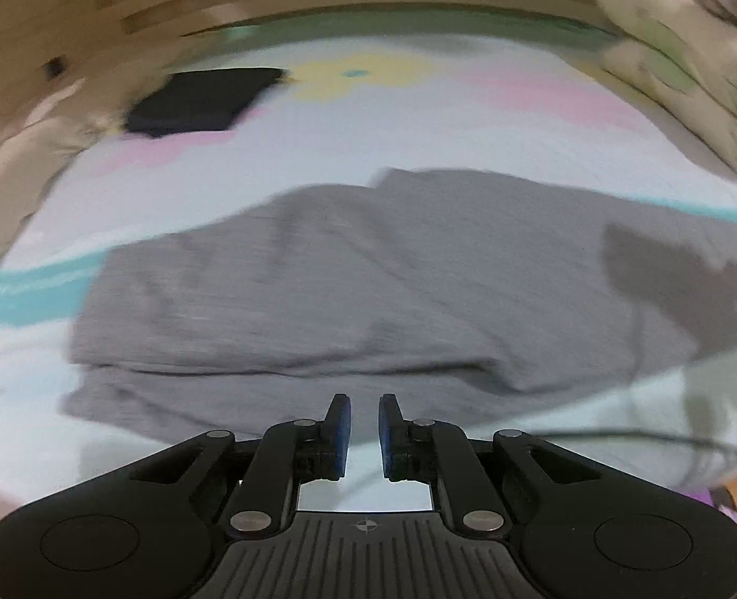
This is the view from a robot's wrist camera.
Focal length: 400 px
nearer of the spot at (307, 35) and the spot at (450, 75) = the spot at (450, 75)
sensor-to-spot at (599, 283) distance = 29.3 centimetres
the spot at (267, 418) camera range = 22.8 centimetres
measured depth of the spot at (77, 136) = 60.4 centimetres
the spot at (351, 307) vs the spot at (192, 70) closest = the spot at (351, 307)
